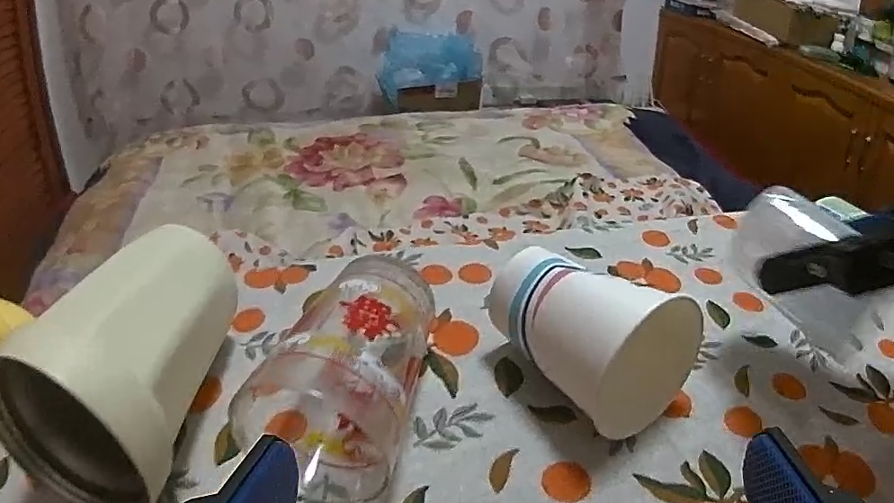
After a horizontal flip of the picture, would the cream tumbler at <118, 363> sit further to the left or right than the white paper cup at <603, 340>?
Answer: right
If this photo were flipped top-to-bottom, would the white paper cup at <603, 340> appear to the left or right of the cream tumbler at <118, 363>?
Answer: right
